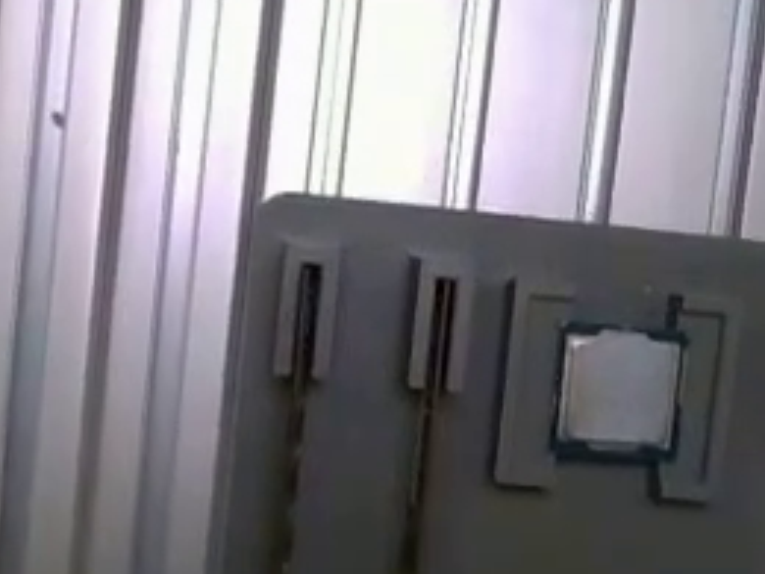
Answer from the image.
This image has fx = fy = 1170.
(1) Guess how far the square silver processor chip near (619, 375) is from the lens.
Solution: 32.1 cm.
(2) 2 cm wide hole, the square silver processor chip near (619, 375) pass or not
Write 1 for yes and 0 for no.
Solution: 0
